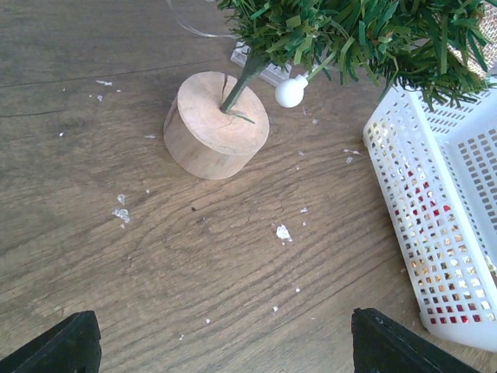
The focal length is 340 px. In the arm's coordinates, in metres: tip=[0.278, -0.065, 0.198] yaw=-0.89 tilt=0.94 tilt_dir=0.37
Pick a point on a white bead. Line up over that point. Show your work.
White bead: at (290, 91)
Going straight down, the gripper lands at: (127, 352)
Error right in the picture: about 0.048 m
Error up in the picture: about 0.124 m
Picture right, in the arm's axes = (cos(yaw), sin(yaw)) = (cos(-0.89), sin(-0.89)) = (0.629, -0.777)
Picture up, in the arm's axes = (-sin(yaw), cos(yaw)) = (0.777, 0.629)
Move = error right * picture right + error up * picture up = 0.048 * (0.629, -0.777) + 0.124 * (0.777, 0.629) = (0.127, 0.041) m
Target = tip + move = (0.278, -0.065) + (0.127, 0.041) = (0.405, -0.024) m
Length of the move = sqrt(0.127^2 + 0.041^2) = 0.133 m
Lined up before moving (within 0.02 m)? 0.133 >= 0.02, so no
